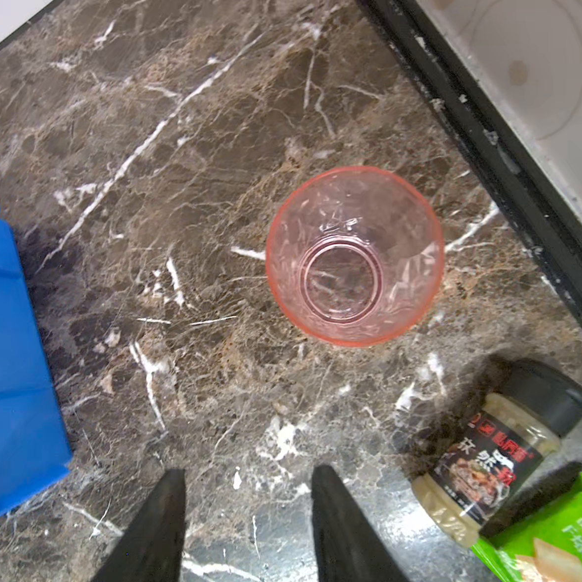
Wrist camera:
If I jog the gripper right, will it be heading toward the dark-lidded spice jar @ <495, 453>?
yes
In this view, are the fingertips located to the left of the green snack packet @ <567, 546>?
yes
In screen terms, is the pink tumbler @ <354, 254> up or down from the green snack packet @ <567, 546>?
up
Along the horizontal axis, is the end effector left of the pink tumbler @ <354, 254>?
yes
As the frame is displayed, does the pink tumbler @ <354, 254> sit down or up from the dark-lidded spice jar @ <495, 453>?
up
